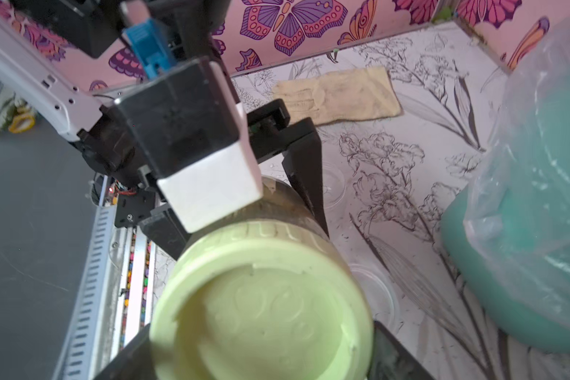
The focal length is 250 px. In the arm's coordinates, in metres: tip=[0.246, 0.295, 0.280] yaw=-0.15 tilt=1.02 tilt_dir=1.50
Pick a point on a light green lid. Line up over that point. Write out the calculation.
Light green lid: pixel (261, 328)
Going straight down, the gripper lands at: (262, 337)
Offset right in the image ≈ 0.001 m
Offset up in the image ≈ 0.003 m
Image right, in the arm's axes = (cos(yaw), sin(yaw)) = (cos(-0.15), sin(-0.15)) = (0.989, -0.149)
Image up, in the arm's axes = (-sin(yaw), cos(yaw)) = (0.149, 0.989)
Move = offset right × image right + offset up × image up = 0.001 × (0.989, -0.149) + 0.003 × (0.149, 0.989) = (0.001, 0.003) m
Goal = tip + move = (0.246, 0.295) + (0.001, 0.003) = (0.247, 0.298) m
Length of the move = √(0.001² + 0.003²) = 0.003 m
Lined up before the move (within 0.02 m)? 0.003 < 0.02, so yes
